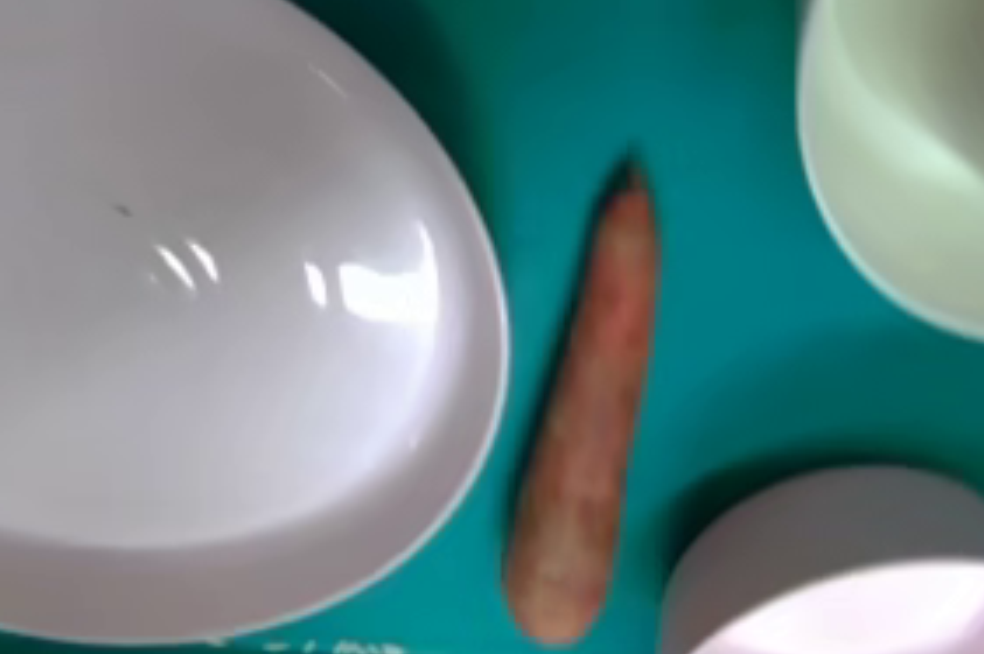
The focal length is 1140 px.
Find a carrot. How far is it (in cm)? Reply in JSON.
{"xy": [579, 456], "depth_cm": 26.2}
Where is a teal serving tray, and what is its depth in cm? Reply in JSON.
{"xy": [565, 64], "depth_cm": 23.1}
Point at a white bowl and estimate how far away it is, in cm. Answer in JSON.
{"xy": [954, 606], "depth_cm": 32.7}
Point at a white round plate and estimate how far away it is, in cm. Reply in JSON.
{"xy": [43, 274], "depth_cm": 24.8}
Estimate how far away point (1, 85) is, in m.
0.221
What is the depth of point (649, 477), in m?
0.297
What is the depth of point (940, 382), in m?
0.283
